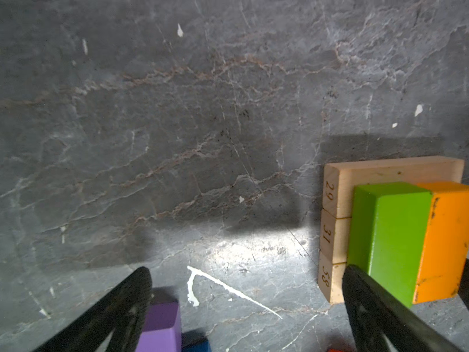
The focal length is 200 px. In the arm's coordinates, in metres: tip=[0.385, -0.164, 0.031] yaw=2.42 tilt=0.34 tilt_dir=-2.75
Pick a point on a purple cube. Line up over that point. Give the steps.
Purple cube: at (160, 336)
Spot straight below the gripper: (240, 256)
Gap right in the image ≈ -0.042 m
Gap up in the image ≈ -0.029 m
Image right, in the arm's axes = (cos(yaw), sin(yaw)) = (cos(2.42), sin(2.42)) = (-0.751, 0.661)
Image up, in the arm's axes = (-sin(yaw), cos(yaw)) = (-0.661, -0.751)
Move = gap right · image right + gap up · image up = -0.042 · (-0.751, 0.661) + (-0.029) · (-0.661, -0.751) = (0.051, -0.006) m
Goal = tip + move = (0.385, -0.164) + (0.051, -0.006) = (0.436, -0.170) m
Length of the move = √(0.051² + (-0.006)²) = 0.051 m
Lined up before the move (within 0.02 m)? 0.051 ≥ 0.02, so no
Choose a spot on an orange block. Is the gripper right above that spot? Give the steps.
Orange block: at (456, 199)
Spot straight below the gripper: (240, 256)
Gap right in the image ≈ 0.100 m
Gap up in the image ≈ 0.036 m
Image right, in the arm's axes = (cos(yaw), sin(yaw)) = (cos(2.42), sin(2.42)) = (-0.751, 0.661)
Image up, in the arm's axes = (-sin(yaw), cos(yaw)) = (-0.661, -0.751)
Move = gap right · image right + gap up · image up = 0.100 · (-0.751, 0.661) + 0.036 · (-0.661, -0.751) = (-0.099, 0.039) m
Goal = tip + move = (0.385, -0.164) + (-0.099, 0.039) = (0.286, -0.125) m
Length of the move = √((-0.099)² + 0.039²) = 0.106 m
Lined up (within 0.02 m)? 0.106 ≥ 0.02, so no
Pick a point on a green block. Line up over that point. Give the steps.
Green block: at (392, 206)
Spot straight below the gripper: (240, 256)
Gap right in the image ≈ 0.065 m
Gap up in the image ≈ 0.034 m
Image right, in the arm's axes = (cos(yaw), sin(yaw)) = (cos(2.42), sin(2.42)) = (-0.751, 0.661)
Image up, in the arm's axes = (-sin(yaw), cos(yaw)) = (-0.661, -0.751)
Move = gap right · image right + gap up · image up = 0.065 · (-0.751, 0.661) + 0.034 · (-0.661, -0.751) = (-0.071, 0.017) m
Goal = tip + move = (0.385, -0.164) + (-0.071, 0.017) = (0.314, -0.147) m
Length of the move = √((-0.071)² + 0.017²) = 0.073 m
Lined up before the move (within 0.02 m)? 0.073 ≥ 0.02, so no
